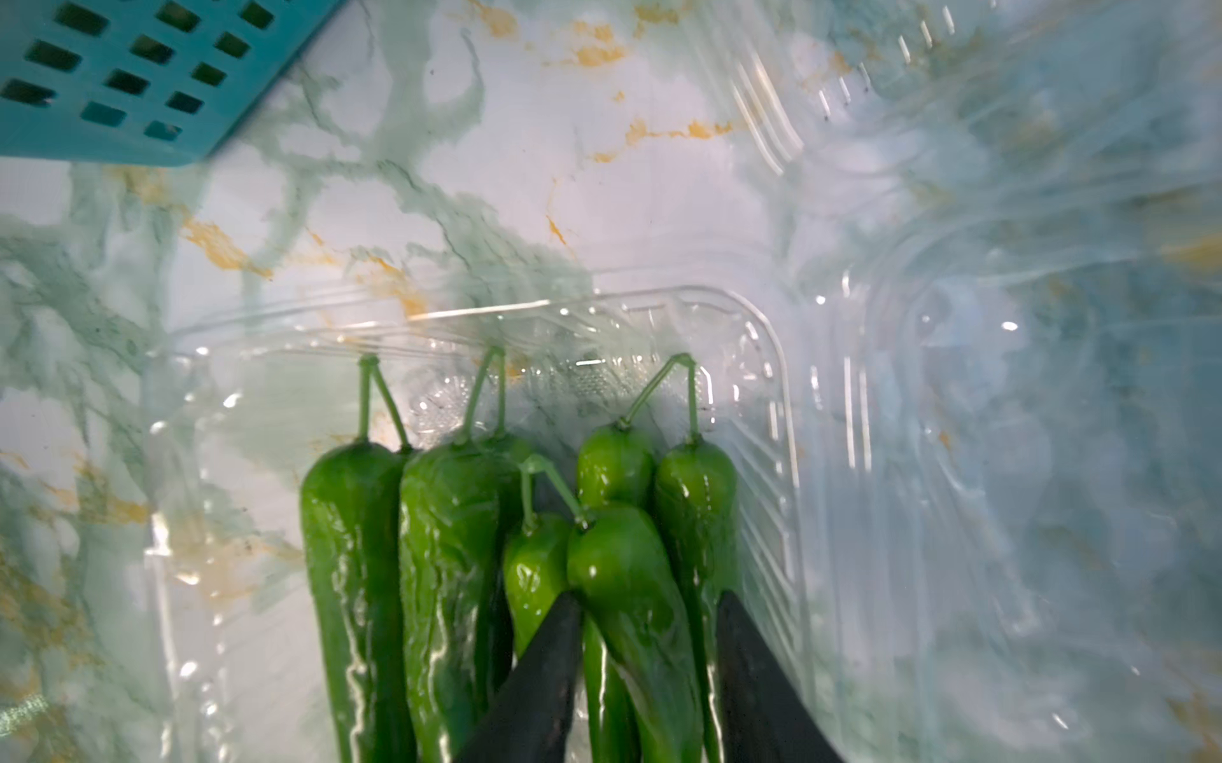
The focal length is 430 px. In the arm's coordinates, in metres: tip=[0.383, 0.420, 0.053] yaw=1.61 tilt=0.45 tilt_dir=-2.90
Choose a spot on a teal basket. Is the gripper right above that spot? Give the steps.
Teal basket: pixel (129, 81)
Spot straight below the gripper: (632, 617)
Offset right in the picture ≈ -0.139 m
Offset up in the picture ≈ 0.124 m
Picture right, in the arm's axes = (cos(yaw), sin(yaw)) = (cos(1.61), sin(1.61)) = (-0.039, 0.999)
Picture up, in the arm's axes = (-sin(yaw), cos(yaw)) = (-0.999, -0.039)
Move = offset right * picture right + offset up * picture up = -0.139 * (-0.039, 0.999) + 0.124 * (-0.999, -0.039) = (-0.118, -0.144) m
New position = tip + move = (0.383, 0.420) + (-0.118, -0.144) = (0.265, 0.276) m
Distance to move = sqrt((-0.118)^2 + (-0.144)^2) = 0.186 m
Lined up (within 0.02 m)? 0.186 >= 0.02, so no
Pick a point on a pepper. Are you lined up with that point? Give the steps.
Pepper: pixel (350, 486)
Spot straight below the gripper: (632, 617)
Offset right in the picture ≈ -0.069 m
Offset up in the picture ≈ 0.025 m
Picture right, in the arm's axes = (cos(yaw), sin(yaw)) = (cos(1.61), sin(1.61)) = (-0.039, 0.999)
Picture up, in the arm's axes = (-sin(yaw), cos(yaw)) = (-0.999, -0.039)
Move = offset right * picture right + offset up * picture up = -0.069 * (-0.039, 0.999) + 0.025 * (-0.999, -0.039) = (-0.022, -0.070) m
New position = tip + move = (0.383, 0.420) + (-0.022, -0.070) = (0.361, 0.350) m
Distance to move = sqrt((-0.022)^2 + (-0.070)^2) = 0.073 m
Lined up (within 0.02 m)? 0.073 >= 0.02, so no
